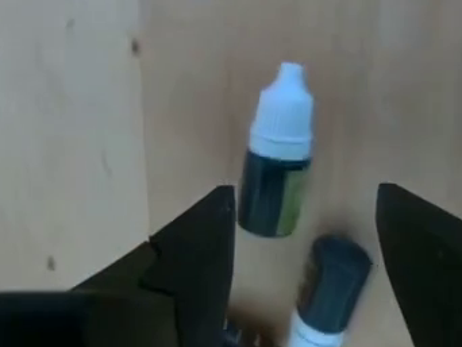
If the items were listed from top to bottom as they appear in the image, would the white-capped dropper bottle at (280, 151) come after the dark-capped bottle at (326, 293)? Answer: No.
In a coordinate system for this image where y increases upward, would the dark-capped bottle at (326, 293) get a higher y value than the white-capped dropper bottle at (280, 151)? Answer: No.
